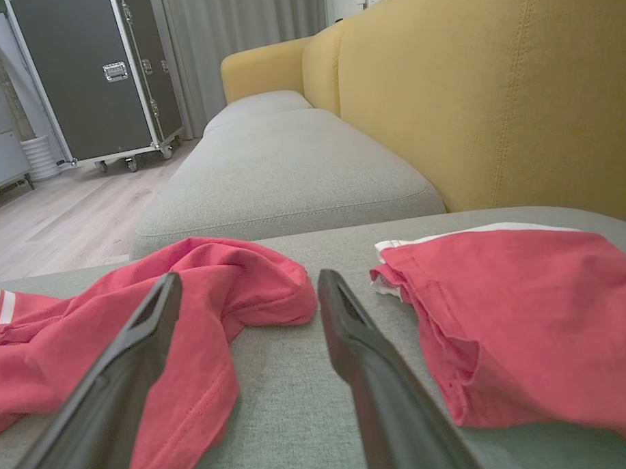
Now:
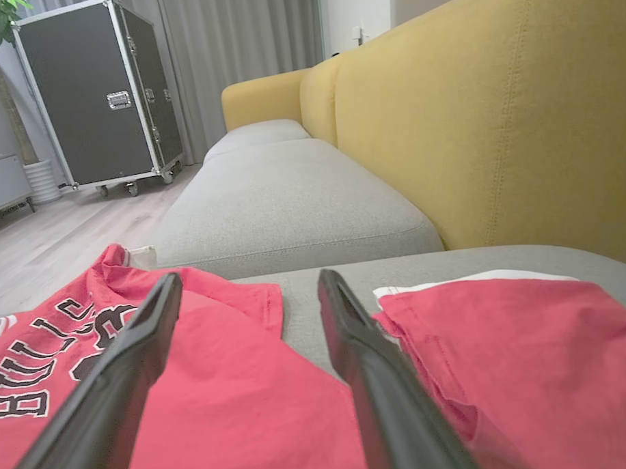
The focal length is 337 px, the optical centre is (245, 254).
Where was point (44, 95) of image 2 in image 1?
[39, 68]
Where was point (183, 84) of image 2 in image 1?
[181, 55]
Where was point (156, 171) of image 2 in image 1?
[155, 145]
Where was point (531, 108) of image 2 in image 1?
[540, 65]
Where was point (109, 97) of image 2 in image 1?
[105, 68]
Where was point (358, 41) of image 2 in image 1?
[363, 6]
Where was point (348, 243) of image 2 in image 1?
[350, 208]
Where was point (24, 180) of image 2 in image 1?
[22, 156]
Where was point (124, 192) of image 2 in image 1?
[123, 168]
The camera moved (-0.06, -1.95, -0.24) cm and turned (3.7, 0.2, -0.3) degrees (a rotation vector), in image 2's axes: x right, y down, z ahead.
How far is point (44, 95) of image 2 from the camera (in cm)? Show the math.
Match in image 1: (39, 68)
Lens distortion: small
Without the rotation = (39, 68) rotated by (-3.7, -0.2, 0.3) degrees = (45, 94)
Shift in x = 45 - 44 = 1 px, too small to triangulate
Depth by eye ~ 233.0 cm
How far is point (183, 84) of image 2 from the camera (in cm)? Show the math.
Match in image 1: (181, 55)
Lens distortion: small
Without the rotation = (181, 55) rotated by (-3.7, -0.2, 0.3) degrees = (183, 83)
Shift in y = 83 - 84 = -1 px, too small to triangulate
Depth by eye ~ 326.6 cm
